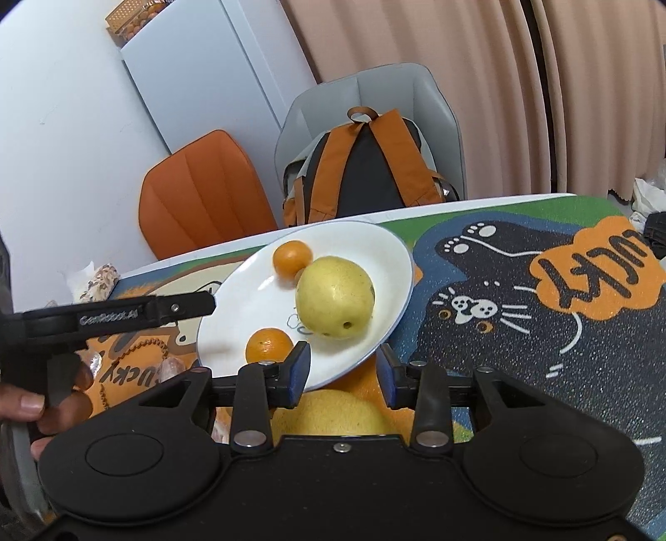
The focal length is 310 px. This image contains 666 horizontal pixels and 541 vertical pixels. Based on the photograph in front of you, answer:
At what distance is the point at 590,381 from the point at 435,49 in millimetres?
1349

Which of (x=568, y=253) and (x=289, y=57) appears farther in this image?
(x=289, y=57)

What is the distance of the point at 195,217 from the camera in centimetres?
103.3

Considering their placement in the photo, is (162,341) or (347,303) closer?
(347,303)

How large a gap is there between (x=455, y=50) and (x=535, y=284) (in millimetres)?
1253

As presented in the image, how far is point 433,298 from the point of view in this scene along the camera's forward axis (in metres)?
0.264

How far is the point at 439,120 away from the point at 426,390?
24.79 inches

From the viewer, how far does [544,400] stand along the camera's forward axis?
6.6 cm

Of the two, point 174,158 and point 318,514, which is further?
point 174,158

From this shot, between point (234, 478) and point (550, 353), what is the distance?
0.717ft

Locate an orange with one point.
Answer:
[269,345]

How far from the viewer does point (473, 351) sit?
0.211 meters

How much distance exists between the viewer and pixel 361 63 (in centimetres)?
114.6

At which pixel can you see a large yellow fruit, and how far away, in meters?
(333, 412), 0.152 meters

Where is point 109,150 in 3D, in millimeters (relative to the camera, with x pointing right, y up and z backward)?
(-836, 445, -815)

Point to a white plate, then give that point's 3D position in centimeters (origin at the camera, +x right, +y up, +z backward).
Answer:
(387, 258), at (4.1, 1.4, -27.6)

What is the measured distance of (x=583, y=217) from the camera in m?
0.262

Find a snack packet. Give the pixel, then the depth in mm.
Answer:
(99, 281), 550 mm

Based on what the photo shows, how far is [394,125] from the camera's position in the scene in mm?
587

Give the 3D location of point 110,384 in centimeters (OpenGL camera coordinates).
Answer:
(-32.9, -15.7, -32.9)

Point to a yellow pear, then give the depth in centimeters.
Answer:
(335,303), 22.0 centimeters

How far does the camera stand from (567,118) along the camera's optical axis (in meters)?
1.005
